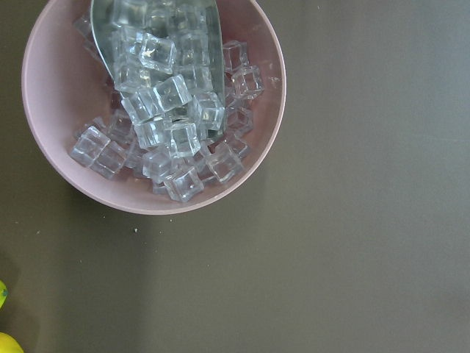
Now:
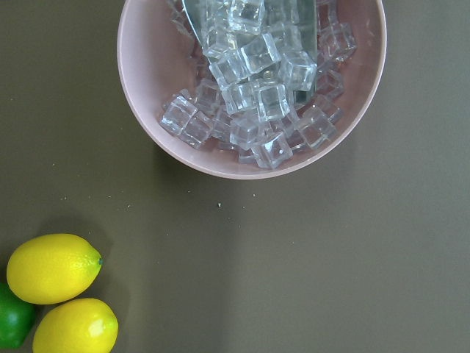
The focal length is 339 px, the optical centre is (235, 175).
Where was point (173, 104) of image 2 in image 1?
[84, 136]
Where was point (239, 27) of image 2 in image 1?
[151, 66]
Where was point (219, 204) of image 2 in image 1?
[135, 230]
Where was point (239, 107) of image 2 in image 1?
[151, 142]
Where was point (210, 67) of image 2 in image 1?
[122, 101]
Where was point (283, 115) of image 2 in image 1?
[194, 152]
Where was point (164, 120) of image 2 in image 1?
[75, 150]
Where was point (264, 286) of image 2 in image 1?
[180, 308]
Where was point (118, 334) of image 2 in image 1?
out of view
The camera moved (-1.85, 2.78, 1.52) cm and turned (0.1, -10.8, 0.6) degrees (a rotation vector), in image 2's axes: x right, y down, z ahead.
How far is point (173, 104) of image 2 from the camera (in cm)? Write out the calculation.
In image 1: (84, 136)
Lens distortion: small
Corrected for the turn = (84, 136) rotated by (-0.1, 10.8, -0.6) degrees = (155, 140)
Disparity in y = 140 - 104 = 36 px
Pixels from centre = 140 - 175 = -35 px
Depth = (focal length · move down - pixels from centre · move ahead) / disparity = (339 · 2.78 - (-35) · 1.52) / 36 = (942.42 - (-53.2)) / 36 = 995.62 / 36 = 27.7 cm
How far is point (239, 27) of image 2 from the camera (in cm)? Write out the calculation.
In image 1: (151, 66)
Lens distortion: small
Corrected for the turn = (151, 66) rotated by (-0.1, 10.8, -0.6) degrees = (215, 70)
Disparity in y = 70 - 27 = 43 px
Pixels from centre = 70 - 175 = -105 px
Depth = (focal length · move down - pixels from centre · move ahead) / disparity = (339 · 2.78 - (-105) · 1.52) / 43 = (942.42 - (-159.6)) / 43 = 1102.02 / 43 = 25.6 cm
